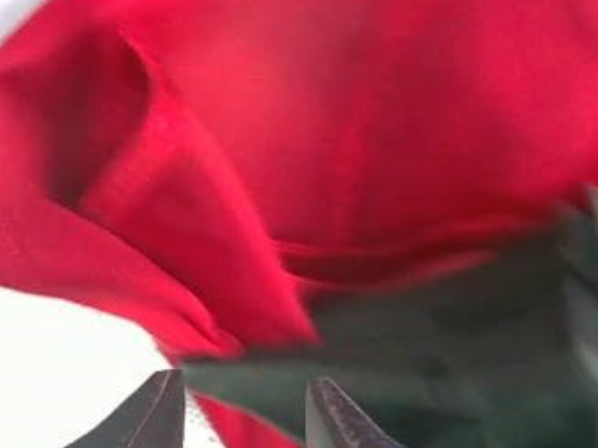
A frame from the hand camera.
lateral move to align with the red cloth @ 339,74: Right 0.027 m.
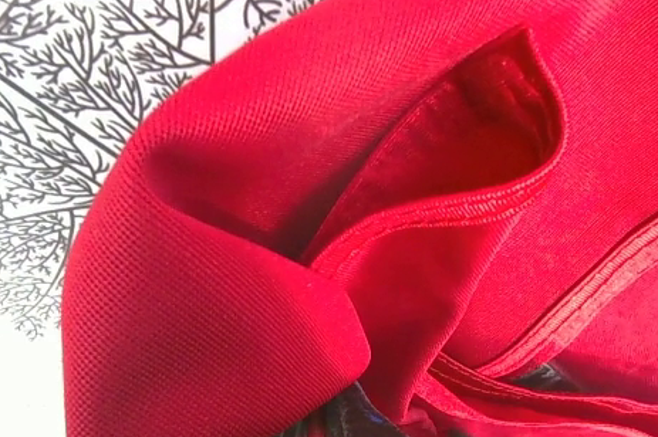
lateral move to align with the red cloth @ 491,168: Right 0.032 m.
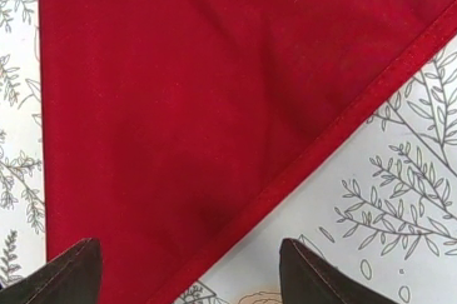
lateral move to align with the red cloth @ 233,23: Right 0.017 m.
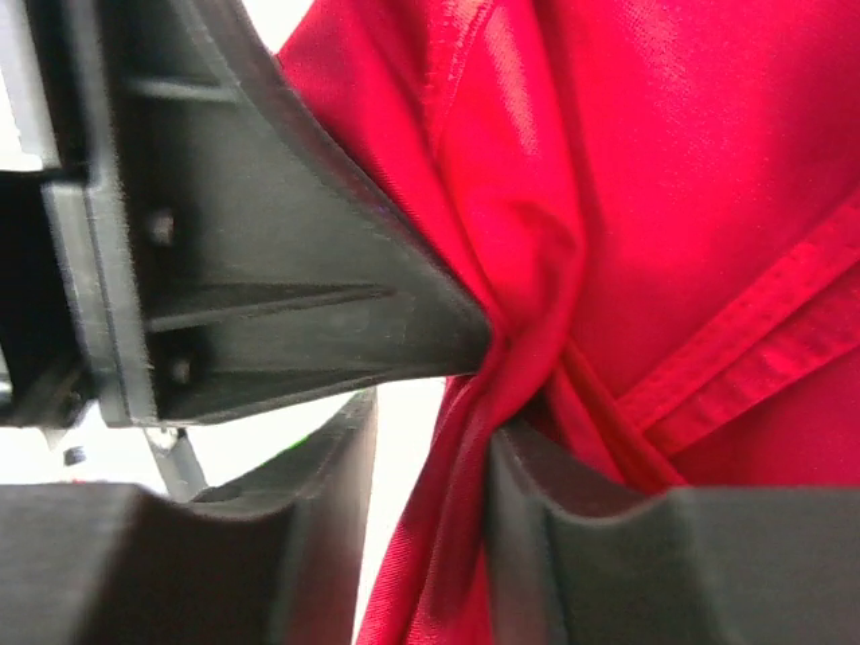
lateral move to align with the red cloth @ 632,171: Right 0.042 m.
